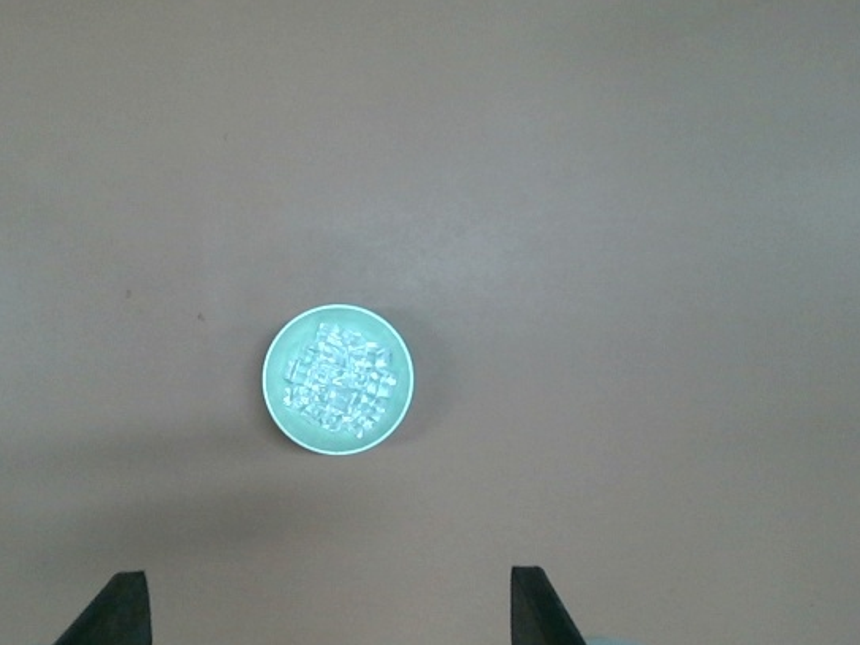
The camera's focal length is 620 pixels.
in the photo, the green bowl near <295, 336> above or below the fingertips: Above.
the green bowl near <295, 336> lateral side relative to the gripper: Left.
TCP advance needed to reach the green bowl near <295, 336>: 0.406 m.
